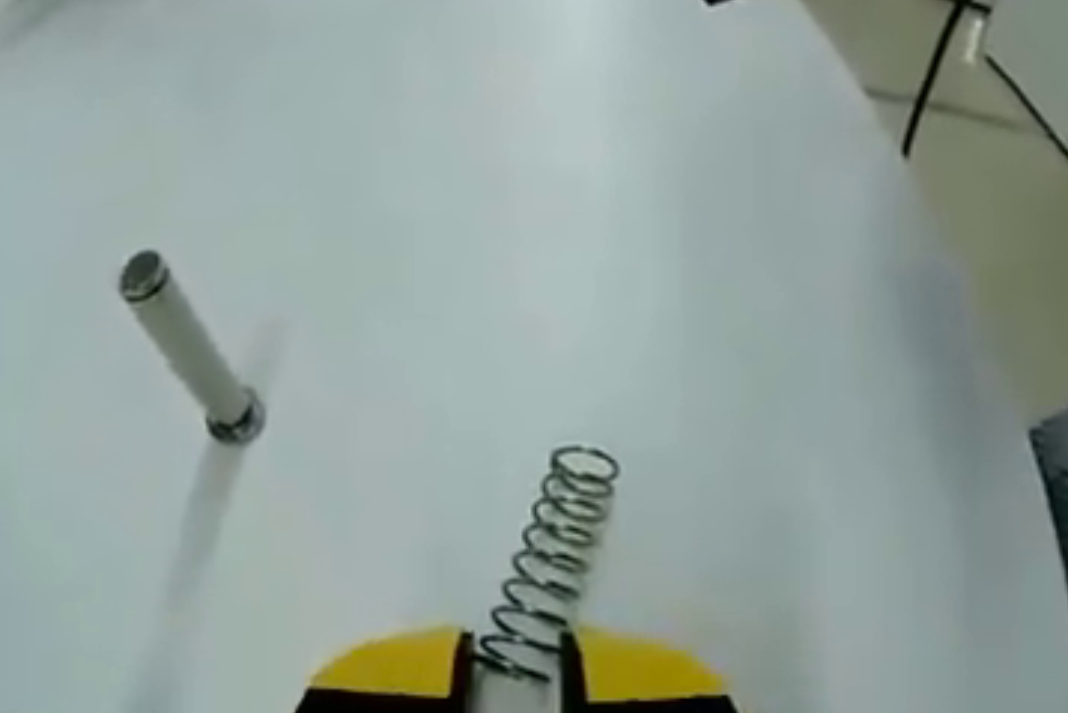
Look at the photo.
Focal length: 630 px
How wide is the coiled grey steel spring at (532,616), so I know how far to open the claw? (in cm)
That'd be about 1.6 centimetres.
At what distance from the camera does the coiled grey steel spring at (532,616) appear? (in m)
I'd say 0.126 metres.
